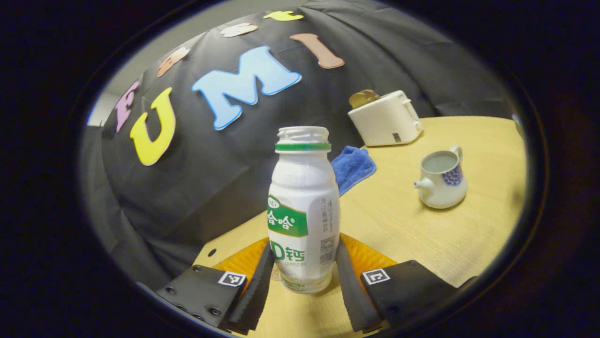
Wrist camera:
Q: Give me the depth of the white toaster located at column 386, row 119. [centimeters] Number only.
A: 38.4
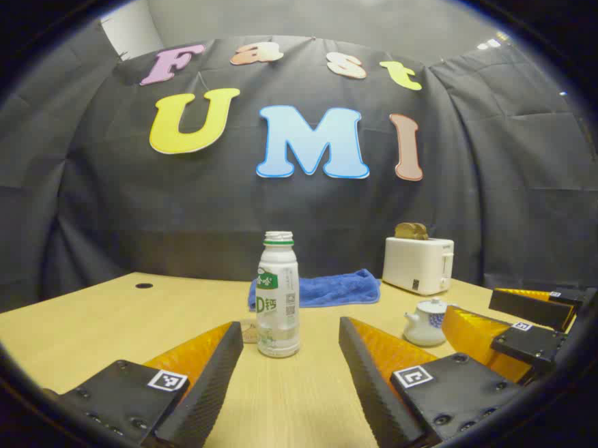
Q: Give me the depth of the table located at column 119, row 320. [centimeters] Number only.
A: 28.3
